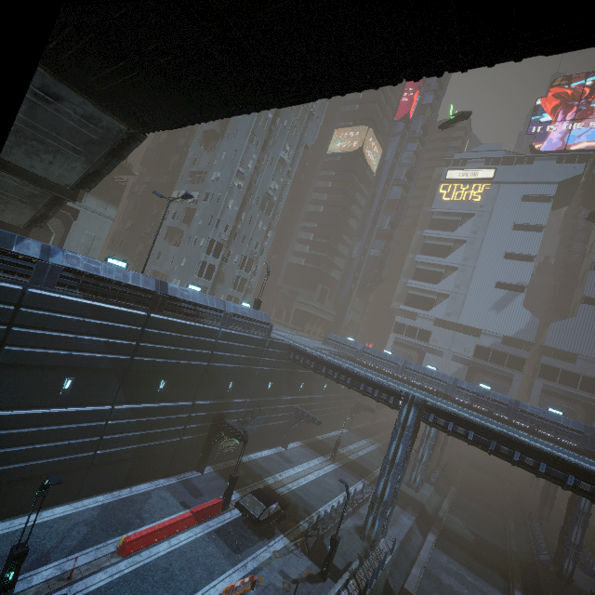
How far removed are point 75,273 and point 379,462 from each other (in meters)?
40.6

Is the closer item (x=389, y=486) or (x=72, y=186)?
(x=72, y=186)

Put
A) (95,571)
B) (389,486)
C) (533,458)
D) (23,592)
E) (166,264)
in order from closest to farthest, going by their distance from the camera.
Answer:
(23,592) < (95,571) < (533,458) < (389,486) < (166,264)

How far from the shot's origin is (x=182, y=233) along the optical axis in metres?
42.7

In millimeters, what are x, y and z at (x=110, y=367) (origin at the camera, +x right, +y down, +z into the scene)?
(-11000, 4122, 17469)

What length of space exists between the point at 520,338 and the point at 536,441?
130ft

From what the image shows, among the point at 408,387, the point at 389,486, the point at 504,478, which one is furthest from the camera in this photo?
the point at 504,478

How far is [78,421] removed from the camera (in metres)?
16.8

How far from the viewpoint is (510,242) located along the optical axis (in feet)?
189

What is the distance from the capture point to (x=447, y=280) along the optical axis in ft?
204

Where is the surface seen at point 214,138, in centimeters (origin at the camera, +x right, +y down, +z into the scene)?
(-1240, -2377, 4434)

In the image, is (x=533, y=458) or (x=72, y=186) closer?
(x=72, y=186)

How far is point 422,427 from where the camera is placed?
70.0 meters

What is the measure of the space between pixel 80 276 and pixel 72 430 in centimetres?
871

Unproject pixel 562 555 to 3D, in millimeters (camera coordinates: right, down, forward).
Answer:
(24396, 23712, 27344)

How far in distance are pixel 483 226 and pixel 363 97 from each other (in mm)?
38074

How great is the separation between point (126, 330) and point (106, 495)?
11004 mm

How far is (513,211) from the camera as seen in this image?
58562 millimetres

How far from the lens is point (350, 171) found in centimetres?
6212

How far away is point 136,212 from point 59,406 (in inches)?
1461

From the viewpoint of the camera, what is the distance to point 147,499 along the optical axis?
1988cm

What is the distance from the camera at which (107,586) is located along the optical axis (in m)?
13.9
